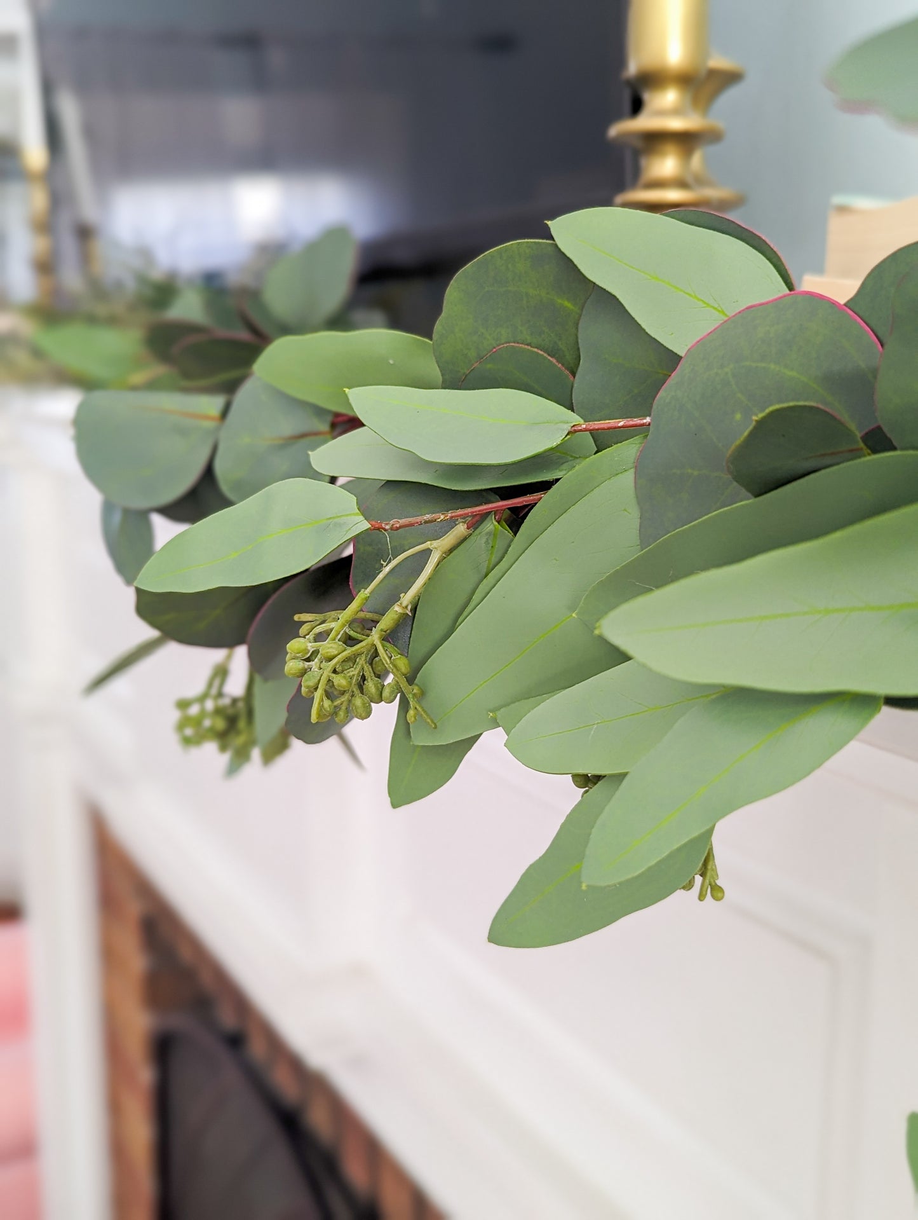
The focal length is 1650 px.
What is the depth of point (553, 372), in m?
0.49
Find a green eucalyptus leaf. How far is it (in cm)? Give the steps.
Location: (537, 604)
Edge pixels: (441, 743), (636, 443)
Size in the image = √((636 − 441)² + (743 − 443)²) = 358 px
Real size ≈ 9.8 cm
Depth = focal length × real size ÷ size in the image = 1650 × 9.8 ÷ 358 = 45.2 cm
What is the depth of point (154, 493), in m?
0.62
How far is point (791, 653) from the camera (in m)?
0.39
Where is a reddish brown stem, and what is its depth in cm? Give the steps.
Location: (456, 514)
Edge pixels: (371, 528), (544, 494)
Size in the image = √((544 − 371)² + (528 − 494)²) = 176 px
Real size ≈ 4.9 cm
Depth = focal length × real size ÷ size in the image = 1650 × 4.9 ÷ 176 = 45.9 cm
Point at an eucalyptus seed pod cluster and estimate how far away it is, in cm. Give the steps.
Location: (350, 665)
Edge pixels: (297, 637), (429, 718)
Size in the image = √((429 − 297)² + (718 − 637)²) = 155 px
Real size ≈ 4.1 cm
Depth = focal length × real size ÷ size in the image = 1650 × 4.1 ÷ 155 = 43.6 cm
